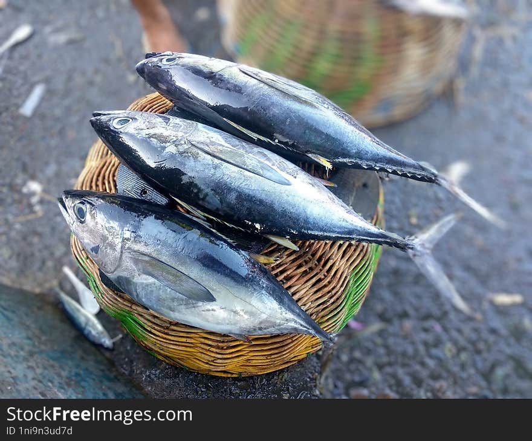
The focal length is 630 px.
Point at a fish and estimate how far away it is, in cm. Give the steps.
Location: (251, 186)
Edges: (90, 119), (468, 310)
Span in the image = √((468 − 90)² + (310 − 119)²) = 424 px
True span ≈ 51.0 cm
Distance = focal length × true span / span in the image = 630 × 51.0 / 424 = 75.8 cm
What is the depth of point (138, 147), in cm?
76.8
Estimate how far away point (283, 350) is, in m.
0.805
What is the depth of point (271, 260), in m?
0.766
